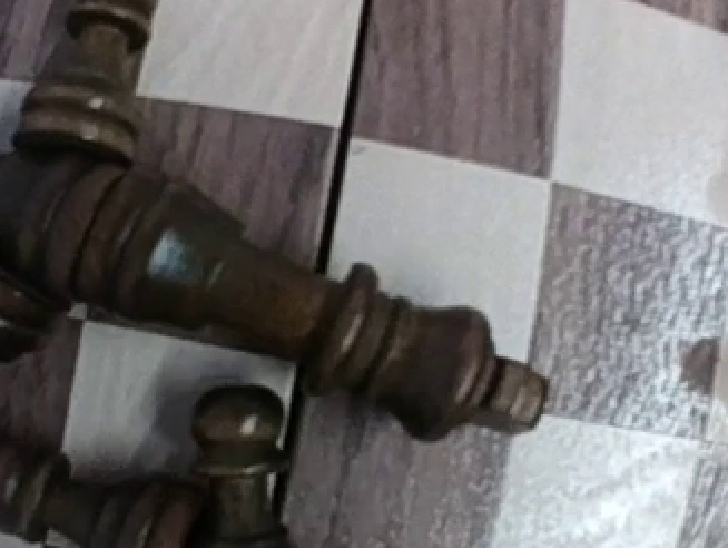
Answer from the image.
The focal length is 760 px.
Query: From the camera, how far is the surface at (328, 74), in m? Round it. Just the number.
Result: 0.10
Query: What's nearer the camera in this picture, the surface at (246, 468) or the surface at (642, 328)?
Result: surface at (246, 468)
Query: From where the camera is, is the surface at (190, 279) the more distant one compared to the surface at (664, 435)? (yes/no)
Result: No
